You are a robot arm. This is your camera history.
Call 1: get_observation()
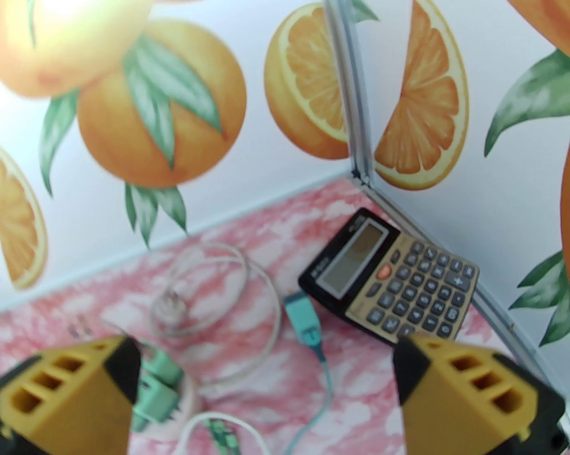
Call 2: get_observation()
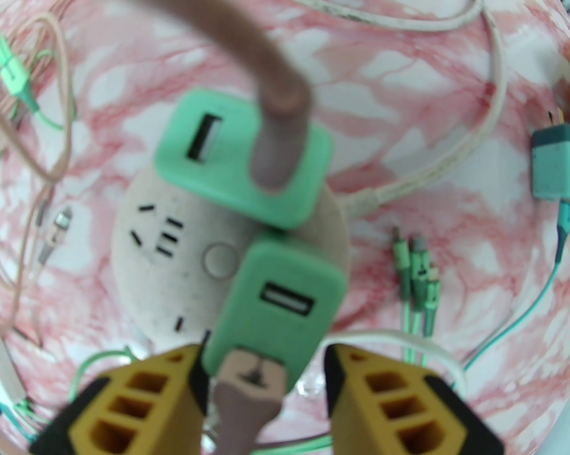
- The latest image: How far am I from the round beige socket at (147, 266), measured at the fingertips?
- I estimate 6.4 centimetres.
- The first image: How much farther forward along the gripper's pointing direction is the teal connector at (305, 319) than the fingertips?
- The teal connector at (305, 319): 14.3 centimetres.
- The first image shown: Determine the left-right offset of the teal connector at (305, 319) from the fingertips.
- Should be 3.5 centimetres to the right.
